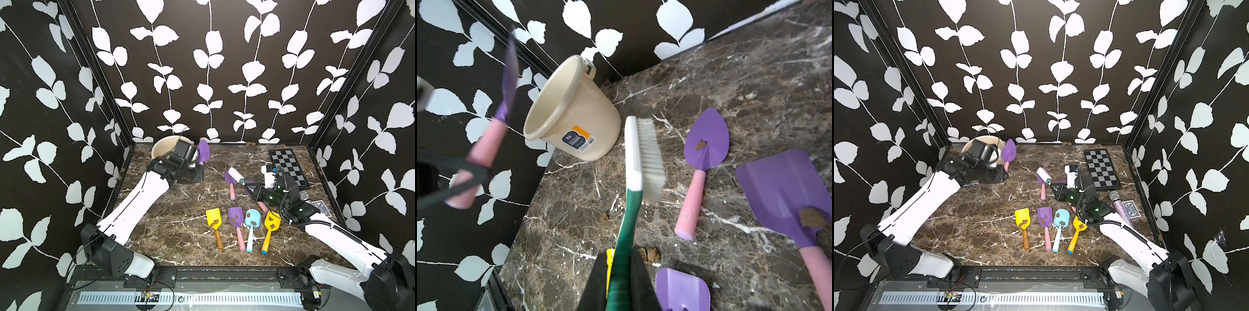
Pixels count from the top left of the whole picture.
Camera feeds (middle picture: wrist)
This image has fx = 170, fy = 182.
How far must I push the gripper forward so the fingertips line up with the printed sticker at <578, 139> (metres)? approx. 0.317 m
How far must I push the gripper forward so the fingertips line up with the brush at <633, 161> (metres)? approx. 0.055 m
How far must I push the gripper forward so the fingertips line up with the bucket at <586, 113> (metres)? approx. 0.320 m
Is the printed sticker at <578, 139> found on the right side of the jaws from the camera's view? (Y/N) N
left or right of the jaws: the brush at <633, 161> right
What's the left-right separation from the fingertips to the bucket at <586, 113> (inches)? left 2.8 in
